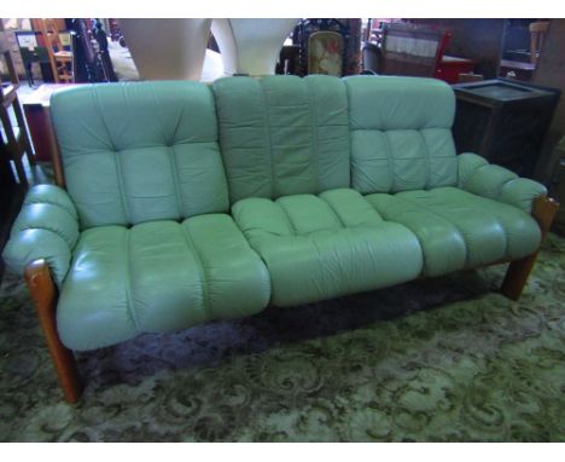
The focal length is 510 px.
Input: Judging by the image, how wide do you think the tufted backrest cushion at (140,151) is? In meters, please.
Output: 0.596 m
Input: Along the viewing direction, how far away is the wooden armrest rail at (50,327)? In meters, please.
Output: 1.375 m
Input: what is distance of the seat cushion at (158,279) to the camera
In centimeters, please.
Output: 142.0 cm
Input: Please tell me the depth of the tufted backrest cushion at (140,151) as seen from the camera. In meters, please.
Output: 1.764 m
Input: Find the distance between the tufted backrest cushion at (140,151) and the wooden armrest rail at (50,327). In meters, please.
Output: 0.676 m
